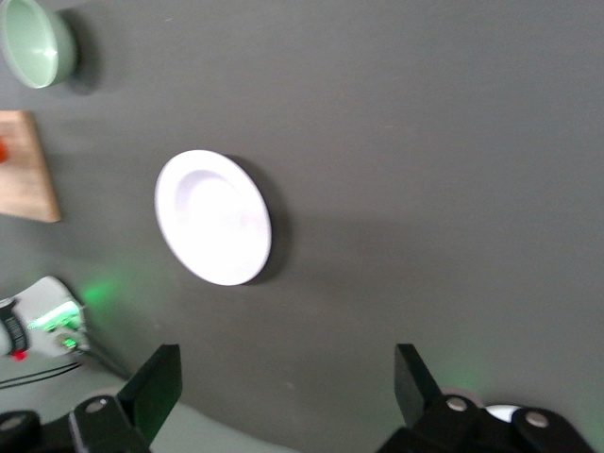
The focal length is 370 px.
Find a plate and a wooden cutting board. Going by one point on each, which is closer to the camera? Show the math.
Plate: pixel (210, 208), depth: about 58.5 cm
Wooden cutting board: pixel (25, 188), depth: about 82.0 cm
Compare the depths: 58.5 < 82.0
Closer to the camera: plate
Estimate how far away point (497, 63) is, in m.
0.362
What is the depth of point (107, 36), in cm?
57.8
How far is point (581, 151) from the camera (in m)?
0.356
